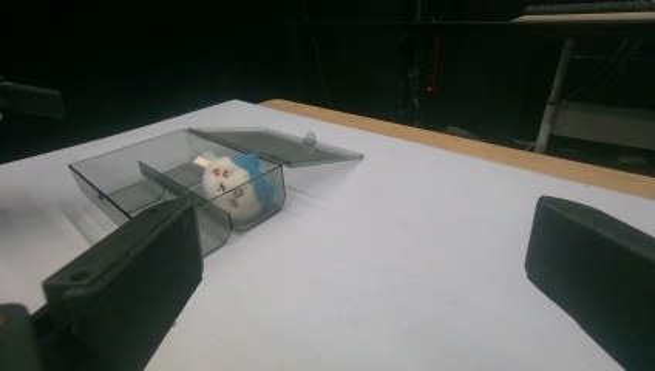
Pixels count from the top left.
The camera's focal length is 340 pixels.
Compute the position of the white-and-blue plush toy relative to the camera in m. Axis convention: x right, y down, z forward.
(-0.070, 0.005, 0.272)
